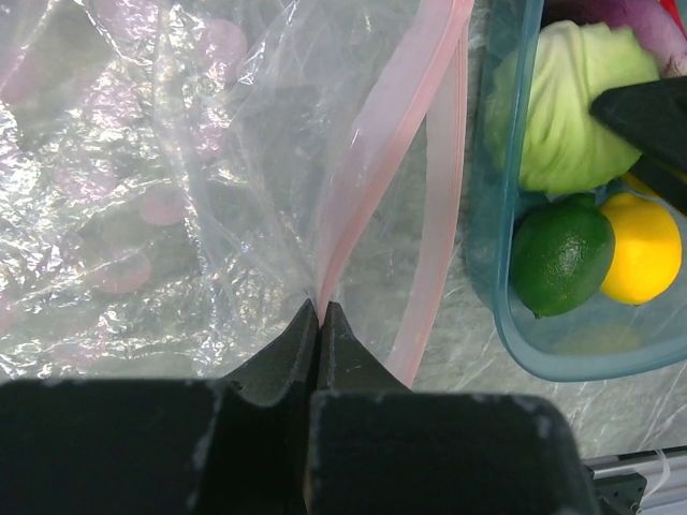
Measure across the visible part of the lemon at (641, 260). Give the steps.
Real span ≈ 8.2 cm
Edge pixels: (641, 197), (641, 303)
Span in pixels = 303 - 197 = 106 px
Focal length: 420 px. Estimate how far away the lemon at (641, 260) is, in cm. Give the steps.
Distance from the camera = focal length × real span / span in pixels = 420 × 8.2 / 106 = 32.5 cm
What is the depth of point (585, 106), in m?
0.224
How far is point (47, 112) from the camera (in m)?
0.211
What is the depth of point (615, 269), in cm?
31.6
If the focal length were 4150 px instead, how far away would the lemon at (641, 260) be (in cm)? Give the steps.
Distance from the camera = focal length × real span / span in pixels = 4150 × 8.2 / 106 = 321.0 cm
